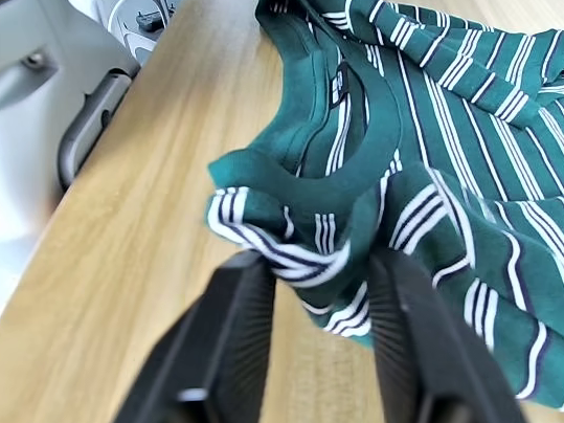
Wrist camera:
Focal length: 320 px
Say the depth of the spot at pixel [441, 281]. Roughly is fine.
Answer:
Depth: 10 centimeters.
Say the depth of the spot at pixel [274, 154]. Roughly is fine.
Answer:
Depth: 16 centimeters.
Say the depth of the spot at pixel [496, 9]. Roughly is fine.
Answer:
Depth: 30 centimeters.
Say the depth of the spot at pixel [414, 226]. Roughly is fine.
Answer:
Depth: 10 centimeters.
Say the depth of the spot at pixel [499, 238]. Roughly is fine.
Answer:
Depth: 11 centimeters.
